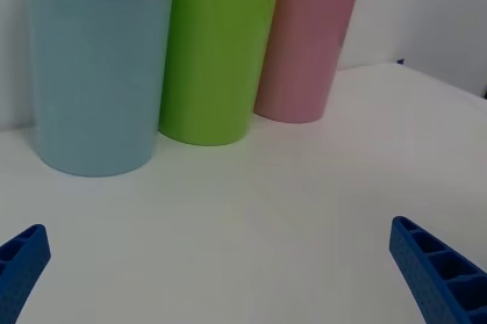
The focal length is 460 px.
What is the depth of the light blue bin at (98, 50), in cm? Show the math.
Real size ≈ 14.5 cm
Opposite edges: (31, 67), (163, 67)
Apparent size = 163 − 31 = 132 px
Depth = focal length × real size / apparent size = 460 × 14.5 / 132 = 50.5 cm
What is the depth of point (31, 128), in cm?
61.6
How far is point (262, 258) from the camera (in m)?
0.452
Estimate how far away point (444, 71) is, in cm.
130.1
